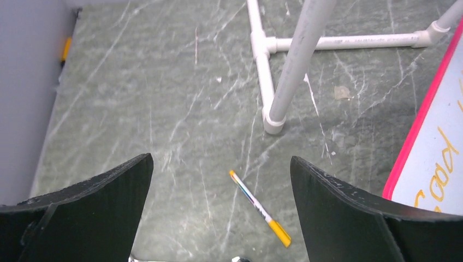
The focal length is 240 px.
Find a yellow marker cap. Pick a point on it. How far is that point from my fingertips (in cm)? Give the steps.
Where the fingertips would meet: pixel (221, 160), depth ≈ 14.9 cm
Yellow marker cap: pixel (280, 233), depth ≈ 35.4 cm
Forward = object depth - fingertip depth = 35.4 - 14.9 = 20.5 cm
Right of the fingertips ≈ 8.1 cm
Down from the fingertips ≈ 13.4 cm
Straight-line distance = sqrt(forward^2 + right^2 + down^2) = sqrt(20.5^2 + 8.1^2 + 13.4^2) = 25.8 cm
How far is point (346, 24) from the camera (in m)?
0.543
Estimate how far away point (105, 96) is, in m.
0.468
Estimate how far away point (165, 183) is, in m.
0.392
